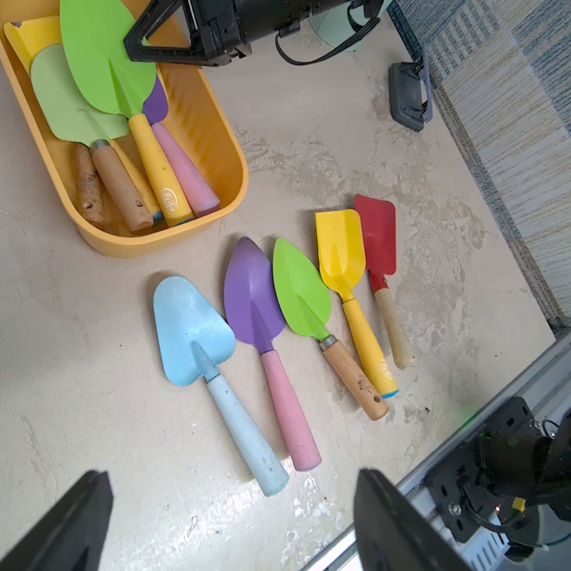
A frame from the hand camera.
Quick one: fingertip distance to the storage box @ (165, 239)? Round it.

22 centimetres

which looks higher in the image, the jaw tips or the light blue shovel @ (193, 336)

the light blue shovel @ (193, 336)

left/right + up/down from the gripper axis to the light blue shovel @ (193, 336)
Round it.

left by 4 centimetres, down by 8 centimetres

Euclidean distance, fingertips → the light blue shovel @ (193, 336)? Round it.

22 centimetres

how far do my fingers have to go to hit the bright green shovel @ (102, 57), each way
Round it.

left by 11 centimetres, up by 13 centimetres, forward by 28 centimetres

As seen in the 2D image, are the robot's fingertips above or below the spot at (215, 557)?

above

